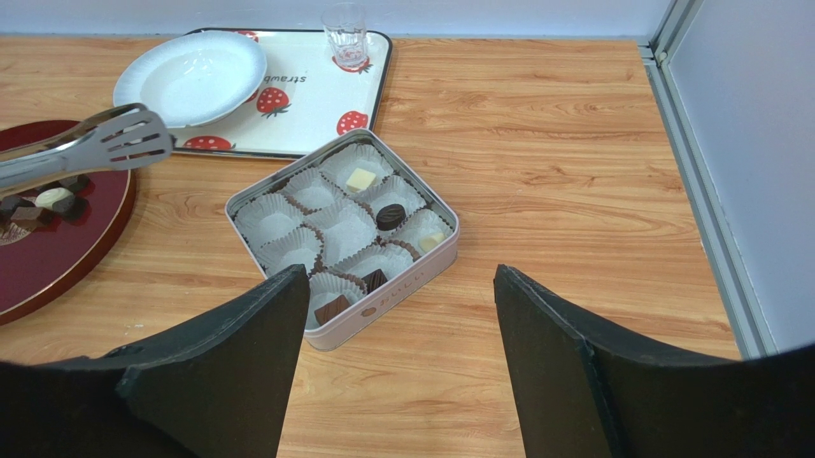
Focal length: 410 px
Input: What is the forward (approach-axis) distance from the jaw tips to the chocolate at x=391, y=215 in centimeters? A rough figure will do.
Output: 21 centimetres
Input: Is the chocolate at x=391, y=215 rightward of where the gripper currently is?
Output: no
